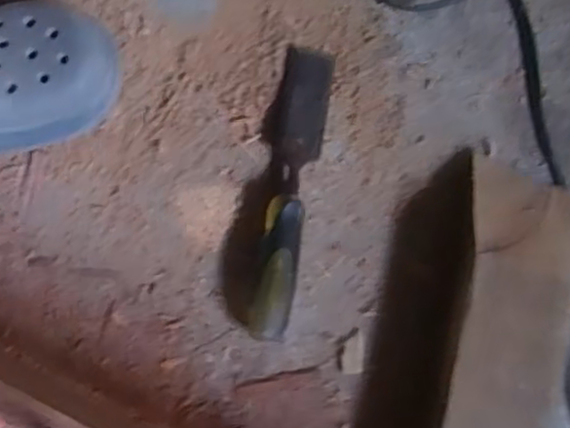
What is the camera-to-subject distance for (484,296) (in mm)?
495

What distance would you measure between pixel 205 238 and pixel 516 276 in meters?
0.23

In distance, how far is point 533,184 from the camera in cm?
56.0

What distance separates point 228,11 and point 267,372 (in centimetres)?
30.2

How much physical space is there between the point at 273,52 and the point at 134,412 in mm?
309

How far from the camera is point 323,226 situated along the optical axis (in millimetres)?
554

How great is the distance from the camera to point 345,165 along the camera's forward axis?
1.857 feet

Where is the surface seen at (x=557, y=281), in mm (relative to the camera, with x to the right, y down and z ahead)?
(198, 49, 513)

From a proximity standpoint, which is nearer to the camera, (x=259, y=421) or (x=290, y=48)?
(x=259, y=421)

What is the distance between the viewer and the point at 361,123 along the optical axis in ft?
1.89

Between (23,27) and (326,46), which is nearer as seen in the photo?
(23,27)

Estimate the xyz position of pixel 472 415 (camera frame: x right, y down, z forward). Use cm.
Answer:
(12.9, 13.9, 48.5)

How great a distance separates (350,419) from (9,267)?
290mm

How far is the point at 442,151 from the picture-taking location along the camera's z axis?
0.57 metres

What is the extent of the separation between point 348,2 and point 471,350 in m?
0.31

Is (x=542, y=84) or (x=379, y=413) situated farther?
(x=542, y=84)

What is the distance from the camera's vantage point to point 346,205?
0.56 meters

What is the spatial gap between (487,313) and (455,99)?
189 mm

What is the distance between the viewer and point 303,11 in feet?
1.94

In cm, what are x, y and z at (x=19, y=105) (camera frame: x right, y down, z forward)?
(-19.7, -8.0, 50.3)

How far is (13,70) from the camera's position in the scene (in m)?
0.50
